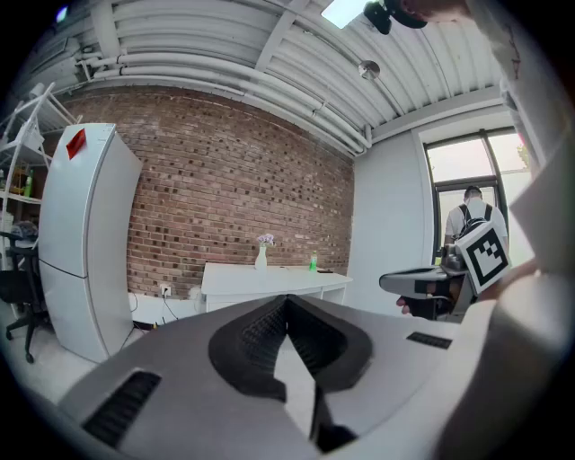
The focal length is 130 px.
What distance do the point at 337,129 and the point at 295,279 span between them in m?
1.918

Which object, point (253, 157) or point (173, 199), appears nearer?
point (173, 199)

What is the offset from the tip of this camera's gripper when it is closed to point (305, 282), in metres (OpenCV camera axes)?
(0.120, 0.347, 0.853)

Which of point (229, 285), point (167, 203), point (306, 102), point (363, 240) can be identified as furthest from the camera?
point (363, 240)

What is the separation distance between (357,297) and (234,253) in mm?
1884

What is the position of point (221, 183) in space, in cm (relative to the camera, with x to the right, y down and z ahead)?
(-61.9, -42.1, 116.0)

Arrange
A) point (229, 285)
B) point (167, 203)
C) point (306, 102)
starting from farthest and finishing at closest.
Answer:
point (306, 102)
point (167, 203)
point (229, 285)

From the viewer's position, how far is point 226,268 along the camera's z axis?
103.4 cm

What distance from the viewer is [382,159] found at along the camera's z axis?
1.757m

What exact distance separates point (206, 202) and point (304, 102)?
5.259ft

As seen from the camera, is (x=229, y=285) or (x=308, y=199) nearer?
(x=229, y=285)

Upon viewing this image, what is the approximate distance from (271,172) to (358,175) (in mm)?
1584

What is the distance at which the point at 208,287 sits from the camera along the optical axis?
61.0 cm

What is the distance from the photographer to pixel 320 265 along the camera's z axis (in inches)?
69.05

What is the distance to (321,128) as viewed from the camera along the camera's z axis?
1.608 meters

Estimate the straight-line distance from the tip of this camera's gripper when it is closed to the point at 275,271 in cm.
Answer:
112.9

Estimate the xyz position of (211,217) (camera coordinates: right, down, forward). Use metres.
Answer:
(-0.684, -0.098, 1.125)

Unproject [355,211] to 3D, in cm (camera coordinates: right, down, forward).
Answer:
(111.5, -28.4, 209.8)

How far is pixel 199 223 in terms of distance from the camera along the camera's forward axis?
42.25 inches

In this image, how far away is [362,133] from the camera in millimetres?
1834

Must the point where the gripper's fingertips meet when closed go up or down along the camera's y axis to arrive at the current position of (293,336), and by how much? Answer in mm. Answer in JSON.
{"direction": "down", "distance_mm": 34}

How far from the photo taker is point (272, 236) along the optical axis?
3.838ft

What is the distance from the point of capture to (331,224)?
6.078 feet

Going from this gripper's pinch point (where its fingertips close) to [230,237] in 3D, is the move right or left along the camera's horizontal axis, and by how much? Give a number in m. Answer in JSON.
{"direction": "left", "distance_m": 0.542}

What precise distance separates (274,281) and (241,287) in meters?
0.262

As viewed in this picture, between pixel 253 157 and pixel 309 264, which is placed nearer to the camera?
pixel 253 157

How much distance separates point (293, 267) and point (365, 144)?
6.611 feet
